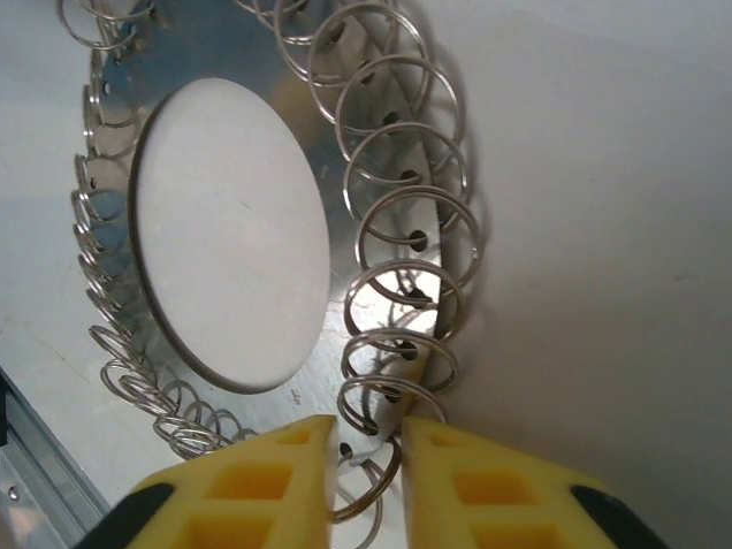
Operator: How far back from the surface at x=655, y=88 is the surface at x=295, y=223 along the optical axis?
Robot: about 4.4 cm
Operator: Quick check: how far is the surface at x=355, y=142 from the surface at x=295, y=223?
Robot: about 2.6 cm
Operator: How far is the surface at x=447, y=489 from where the picture was taken?
Robot: about 6.4 cm
Operator: Depth to the surface at x=355, y=142, please.
Robot: about 9.2 cm
Operator: How far off is the surface at x=655, y=88 from the surface at x=436, y=154?
Robot: about 3.5 cm
Operator: What's the camera depth reading for the surface at x=167, y=115?
Robot: about 13.0 cm
